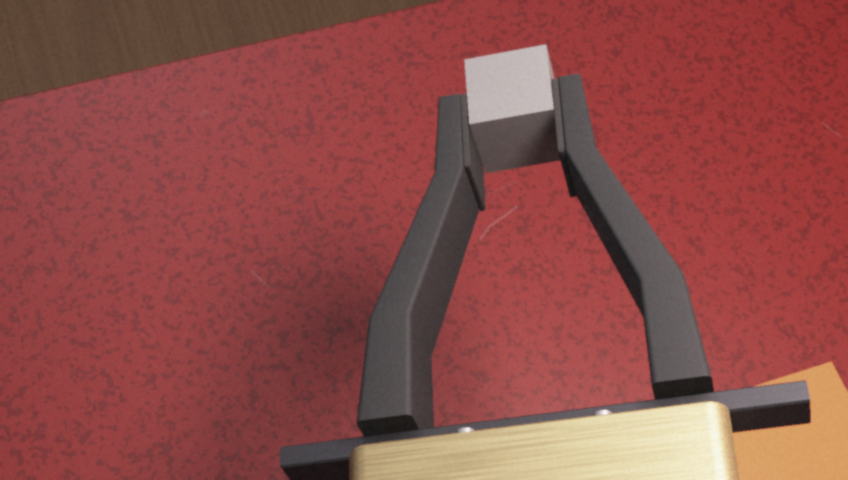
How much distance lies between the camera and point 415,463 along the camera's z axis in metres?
0.358

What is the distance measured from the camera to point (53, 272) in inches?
22.25

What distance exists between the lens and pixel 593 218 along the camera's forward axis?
15.95 inches

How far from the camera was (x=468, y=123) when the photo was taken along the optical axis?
416mm

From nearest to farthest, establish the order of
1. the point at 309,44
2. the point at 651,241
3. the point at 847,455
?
1. the point at 651,241
2. the point at 847,455
3. the point at 309,44

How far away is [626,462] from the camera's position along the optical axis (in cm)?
34.6

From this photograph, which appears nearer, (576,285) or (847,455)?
(847,455)

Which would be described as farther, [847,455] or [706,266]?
[706,266]

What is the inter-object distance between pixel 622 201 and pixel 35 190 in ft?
0.929

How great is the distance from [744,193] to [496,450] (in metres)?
0.280

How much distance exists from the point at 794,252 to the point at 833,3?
132 millimetres

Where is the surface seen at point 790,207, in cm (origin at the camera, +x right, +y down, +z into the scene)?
(14.9, -1.3, 59.9)

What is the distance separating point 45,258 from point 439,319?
0.222 metres

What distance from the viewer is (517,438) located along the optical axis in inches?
13.99

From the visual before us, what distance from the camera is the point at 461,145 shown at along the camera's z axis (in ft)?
1.350

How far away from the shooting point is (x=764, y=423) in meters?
0.360

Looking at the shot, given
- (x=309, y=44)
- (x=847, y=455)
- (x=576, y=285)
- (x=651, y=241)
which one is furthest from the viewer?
(x=309, y=44)

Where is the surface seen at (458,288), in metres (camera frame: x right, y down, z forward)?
(0.013, 0.019, 0.572)

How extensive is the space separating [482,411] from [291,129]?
14.4cm

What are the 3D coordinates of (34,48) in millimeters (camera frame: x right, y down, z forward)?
(-427, -210, 1619)

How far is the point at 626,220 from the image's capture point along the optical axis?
384 millimetres

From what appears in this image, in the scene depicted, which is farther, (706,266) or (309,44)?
(309,44)
